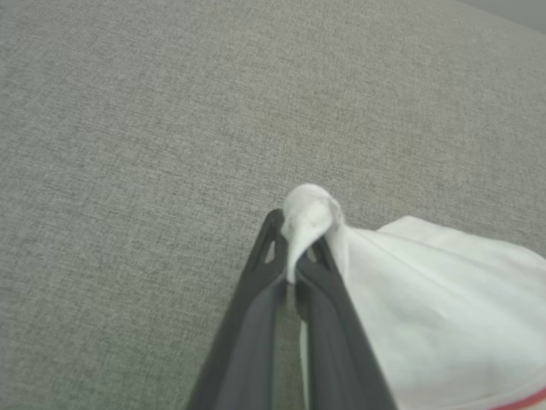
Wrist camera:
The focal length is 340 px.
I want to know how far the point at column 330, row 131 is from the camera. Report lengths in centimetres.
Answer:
17.7 centimetres.
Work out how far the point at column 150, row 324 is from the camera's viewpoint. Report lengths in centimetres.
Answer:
That's 12.3 centimetres.
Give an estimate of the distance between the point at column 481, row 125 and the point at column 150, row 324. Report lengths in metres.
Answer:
It's about 0.209 metres.
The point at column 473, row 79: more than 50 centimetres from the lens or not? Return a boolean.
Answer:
false
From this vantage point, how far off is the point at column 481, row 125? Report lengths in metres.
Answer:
Its depth is about 0.201 metres.
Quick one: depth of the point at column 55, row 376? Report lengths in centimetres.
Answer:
Roughly 11.2 centimetres.
